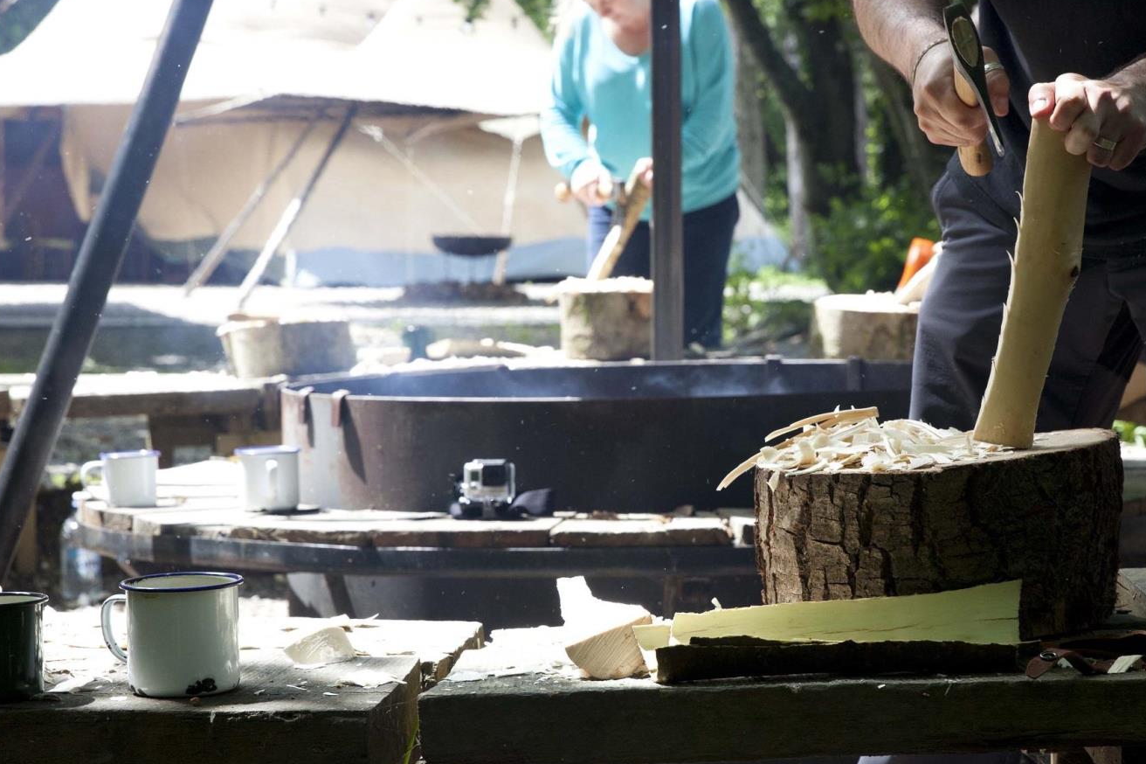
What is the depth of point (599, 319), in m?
5.24
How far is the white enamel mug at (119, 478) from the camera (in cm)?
392.6
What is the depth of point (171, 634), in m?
1.73
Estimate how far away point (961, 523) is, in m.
1.78
